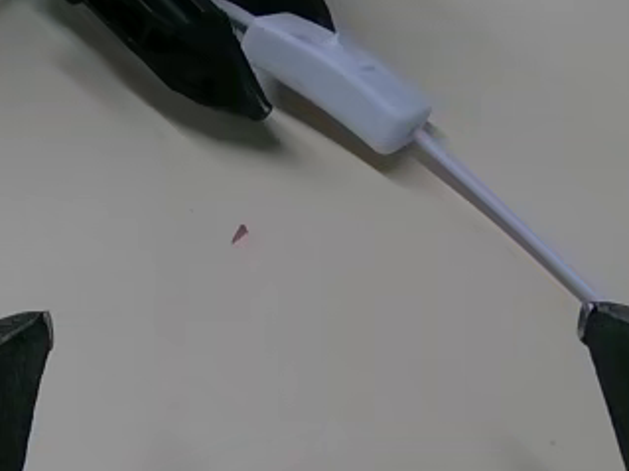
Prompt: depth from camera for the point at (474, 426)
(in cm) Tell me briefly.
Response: The depth of the point at (474, 426) is 17.6 cm.

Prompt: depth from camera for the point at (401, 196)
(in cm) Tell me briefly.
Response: The depth of the point at (401, 196) is 22.9 cm.

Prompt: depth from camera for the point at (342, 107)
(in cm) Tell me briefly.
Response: The depth of the point at (342, 107) is 22.4 cm.

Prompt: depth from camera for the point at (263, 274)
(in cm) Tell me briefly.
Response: The depth of the point at (263, 274) is 21.1 cm.

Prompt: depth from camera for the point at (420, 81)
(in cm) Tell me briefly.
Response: The depth of the point at (420, 81) is 25.7 cm.

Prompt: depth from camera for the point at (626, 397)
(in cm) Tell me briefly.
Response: The depth of the point at (626, 397) is 9.5 cm.

